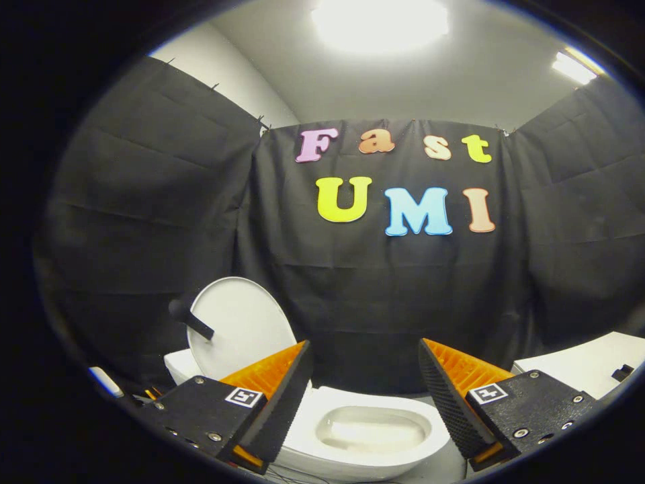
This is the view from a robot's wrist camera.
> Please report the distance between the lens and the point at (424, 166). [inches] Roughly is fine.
About 45 inches
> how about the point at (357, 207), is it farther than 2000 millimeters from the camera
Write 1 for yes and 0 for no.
0
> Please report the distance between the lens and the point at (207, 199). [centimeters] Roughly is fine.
About 111 centimeters
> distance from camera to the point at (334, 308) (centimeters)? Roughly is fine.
About 111 centimeters
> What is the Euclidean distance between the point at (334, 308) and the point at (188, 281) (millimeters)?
About 795 millimeters
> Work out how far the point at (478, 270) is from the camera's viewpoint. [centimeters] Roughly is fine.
About 97 centimeters
